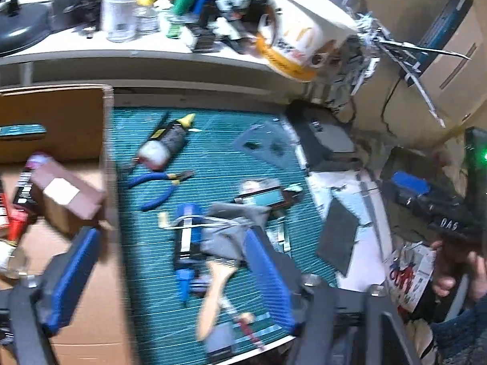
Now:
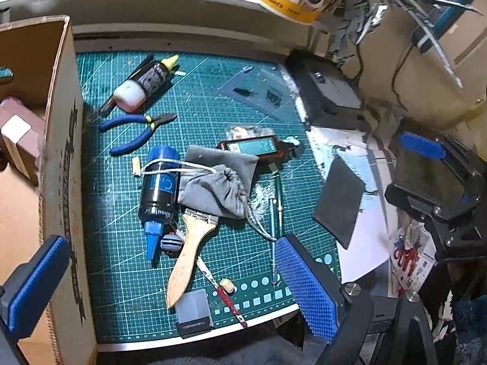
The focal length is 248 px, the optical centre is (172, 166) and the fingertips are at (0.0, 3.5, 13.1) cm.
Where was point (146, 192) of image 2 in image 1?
[177, 245]
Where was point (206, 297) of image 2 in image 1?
[229, 329]
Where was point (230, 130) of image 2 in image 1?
[243, 184]
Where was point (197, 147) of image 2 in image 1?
[219, 203]
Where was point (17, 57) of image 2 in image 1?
[53, 117]
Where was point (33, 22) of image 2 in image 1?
[71, 86]
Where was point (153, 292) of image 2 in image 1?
[185, 328]
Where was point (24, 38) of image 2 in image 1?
[61, 100]
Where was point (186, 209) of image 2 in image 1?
[211, 257]
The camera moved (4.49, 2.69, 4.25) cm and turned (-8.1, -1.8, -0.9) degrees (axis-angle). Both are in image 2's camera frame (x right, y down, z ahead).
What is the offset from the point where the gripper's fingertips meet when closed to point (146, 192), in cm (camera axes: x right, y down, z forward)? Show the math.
In image 1: (177, 245)
Lens distortion: small
Corrected for the turn = (177, 245) rotated by (8.1, 1.8, 0.9) degrees = (184, 208)
Disparity in x = 184 - 146 = 38 px
Pixels from centre = 184 - 172 = 12 px
Depth = (focal length * move right - pixels from centre * move ahead) / disparity = (248 * 4.49 - 12 * 4.25) / 38 = (1113.52 - 51) / 38 = 1062.52 / 38 = 28.0 cm
Right of the camera = (x - centre x) * depth / focal length = (146 - 172) * 28.0 / 248 = -2.9 cm
Down from the camera = (y - centre y) * depth / focal length = (192 - 166) * 28.0 / 248 = 2.9 cm
From the fingertips = (right, down, depth) - fingertips = (-2.9, 2.9, 28.0) - (0.0, 3.5, 13.1) = (-2.9, -0.6, 14.9) cm
Between the fingers? no
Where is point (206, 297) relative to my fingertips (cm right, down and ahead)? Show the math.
In image 1: (229, 329)
Lens distortion: too large to triangulate
Depth by eye ≈ 26.2 cm
Right of the camera ≈ 4.0 cm
Down from the camera ≈ 15.4 cm
From the fingertips = (right, down, depth) - fingertips = (4.0, 15.4, 26.2) - (0.0, 3.5, 13.1) = (4.0, 11.9, 13.1) cm
Between the fingers? no
